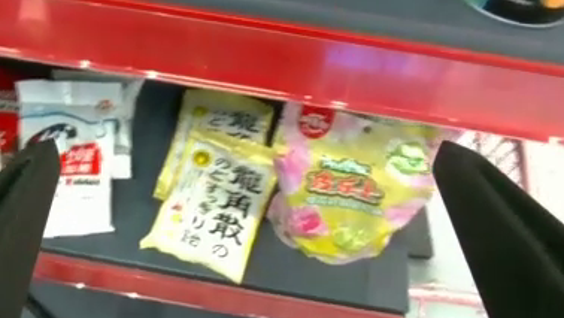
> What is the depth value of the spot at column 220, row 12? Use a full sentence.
The distance from the camera to the spot at column 220, row 12 is 0.247 metres.
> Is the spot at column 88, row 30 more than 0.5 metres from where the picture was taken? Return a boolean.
false
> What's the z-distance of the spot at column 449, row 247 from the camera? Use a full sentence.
The picture puts the spot at column 449, row 247 at a depth of 1.243 metres.
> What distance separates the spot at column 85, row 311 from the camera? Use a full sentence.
Along the camera's viewing axis, the spot at column 85, row 311 is 0.922 metres out.
